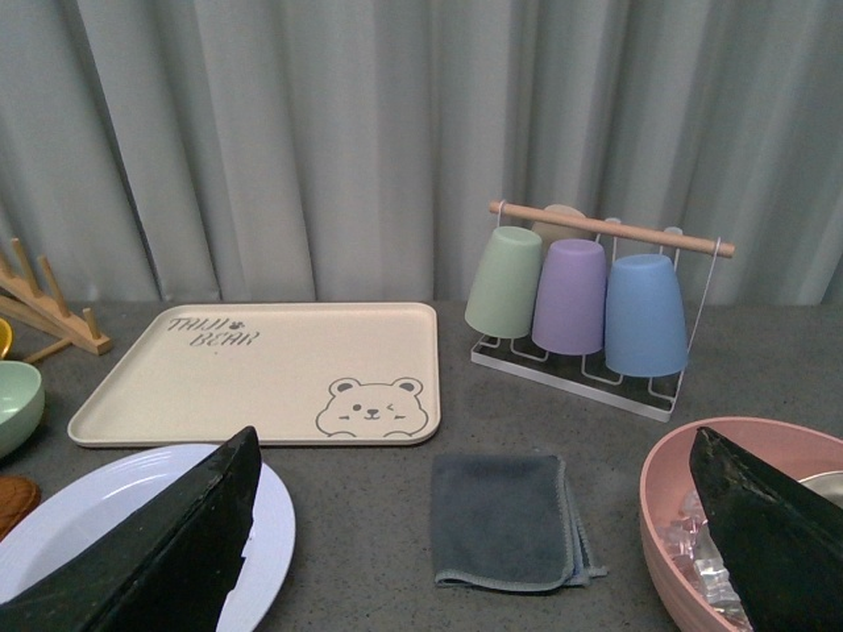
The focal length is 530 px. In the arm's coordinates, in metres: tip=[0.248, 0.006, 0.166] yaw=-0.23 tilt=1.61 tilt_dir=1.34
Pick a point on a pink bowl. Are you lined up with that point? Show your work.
Pink bowl: pixel (804, 453)
Where the gripper would land if it went straight down: below the image
Offset right in the image ≈ 0.275 m
Offset up in the image ≈ 0.226 m
Image right, in the arm's axes = (cos(yaw), sin(yaw)) = (cos(-0.23), sin(-0.23)) = (0.974, -0.228)
Image up, in the arm's axes = (-sin(yaw), cos(yaw)) = (0.228, 0.974)
Move = offset right × image right + offset up × image up = 0.275 × (0.974, -0.228) + 0.226 × (0.228, 0.974) = (0.319, 0.157) m
Goal = tip + move = (0.248, 0.006) + (0.319, 0.157) = (0.567, 0.163) m
Length of the move = √(0.319² + 0.157²) = 0.356 m
Lined up (within 0.02 m)? 0.356 ≥ 0.02, so no
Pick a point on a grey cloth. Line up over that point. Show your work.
Grey cloth: pixel (507, 532)
Where the gripper would land if it went straight down: below the image
Offset right in the image ≈ 0.052 m
Offset up in the image ≈ 0.217 m
Image right, in the arm's axes = (cos(yaw), sin(yaw)) = (cos(-0.23), sin(-0.23)) = (0.974, -0.228)
Image up, in the arm's axes = (-sin(yaw), cos(yaw)) = (0.228, 0.974)
Move = offset right × image right + offset up × image up = 0.052 × (0.974, -0.228) + 0.217 × (0.228, 0.974) = (0.100, 0.200) m
Goal = tip + move = (0.248, 0.006) + (0.100, 0.200) = (0.348, 0.206) m
Length of the move = √(0.100² + 0.200²) = 0.224 m
Lined up before moving (within 0.02 m)? 0.224 ≥ 0.02, so no
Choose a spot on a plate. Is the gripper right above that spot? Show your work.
Plate: pixel (95, 503)
Where the gripper would land if it went straight down: below the image
Offset right in the image ≈ -0.283 m
Offset up in the image ≈ 0.227 m
Image right, in the arm's axes = (cos(yaw), sin(yaw)) = (cos(-0.23), sin(-0.23)) = (0.974, -0.228)
Image up, in the arm's axes = (-sin(yaw), cos(yaw)) = (0.228, 0.974)
Move = offset right × image right + offset up × image up = -0.283 × (0.974, -0.228) + 0.227 × (0.228, 0.974) = (-0.224, 0.286) m
Goal = tip + move = (0.248, 0.006) + (-0.224, 0.286) = (0.024, 0.292) m
Length of the move = √((-0.224)² + 0.286²) = 0.363 m
Lined up (within 0.02 m)? 0.363 ≥ 0.02, so no
